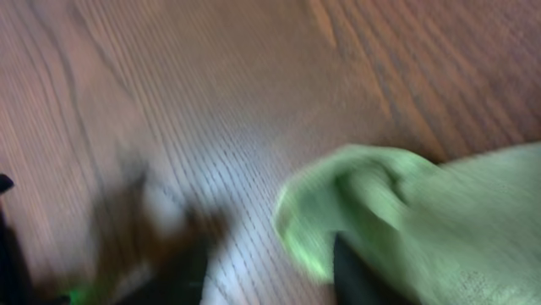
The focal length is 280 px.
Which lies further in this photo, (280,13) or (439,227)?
(280,13)

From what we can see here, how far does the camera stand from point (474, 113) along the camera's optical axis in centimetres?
19.4

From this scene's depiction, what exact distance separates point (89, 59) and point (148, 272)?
22.7 centimetres

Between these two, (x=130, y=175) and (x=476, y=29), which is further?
(x=130, y=175)

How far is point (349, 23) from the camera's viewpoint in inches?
8.83

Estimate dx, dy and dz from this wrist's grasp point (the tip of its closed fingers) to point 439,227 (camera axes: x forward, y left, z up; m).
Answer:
(0.071, -0.104, -0.012)

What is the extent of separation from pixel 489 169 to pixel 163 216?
24.7cm

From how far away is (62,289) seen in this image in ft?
0.876

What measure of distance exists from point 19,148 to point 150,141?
0.565 ft

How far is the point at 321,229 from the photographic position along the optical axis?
0.658 feet

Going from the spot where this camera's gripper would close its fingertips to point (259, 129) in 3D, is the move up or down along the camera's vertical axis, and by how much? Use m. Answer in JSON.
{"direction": "up", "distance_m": 0.053}

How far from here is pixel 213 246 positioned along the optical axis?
232mm

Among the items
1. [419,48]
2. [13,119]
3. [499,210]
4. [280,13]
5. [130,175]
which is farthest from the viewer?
[13,119]

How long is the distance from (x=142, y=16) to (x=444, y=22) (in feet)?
0.904

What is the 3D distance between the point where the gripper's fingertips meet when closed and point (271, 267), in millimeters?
135

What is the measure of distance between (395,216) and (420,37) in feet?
0.452

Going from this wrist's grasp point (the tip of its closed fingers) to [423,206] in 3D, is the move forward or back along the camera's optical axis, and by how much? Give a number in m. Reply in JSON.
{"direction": "forward", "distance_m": 0.076}

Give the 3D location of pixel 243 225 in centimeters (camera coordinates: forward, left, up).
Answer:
(22.7, 2.1, -6.2)

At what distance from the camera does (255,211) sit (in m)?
0.226

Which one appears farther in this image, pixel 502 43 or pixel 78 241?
pixel 78 241

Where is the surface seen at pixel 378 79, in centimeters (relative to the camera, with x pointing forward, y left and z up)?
(21.3, -8.6, 5.6)

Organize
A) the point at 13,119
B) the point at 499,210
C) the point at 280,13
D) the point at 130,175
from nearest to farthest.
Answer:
the point at 499,210 < the point at 280,13 < the point at 130,175 < the point at 13,119

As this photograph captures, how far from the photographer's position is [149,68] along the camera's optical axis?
0.269 meters

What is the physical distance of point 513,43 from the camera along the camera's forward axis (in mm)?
193

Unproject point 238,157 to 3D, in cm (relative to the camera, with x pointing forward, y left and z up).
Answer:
(23.5, 2.5, -0.5)

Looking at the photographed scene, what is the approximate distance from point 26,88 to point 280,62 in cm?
29.7

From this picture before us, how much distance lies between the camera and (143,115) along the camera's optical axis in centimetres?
26.5
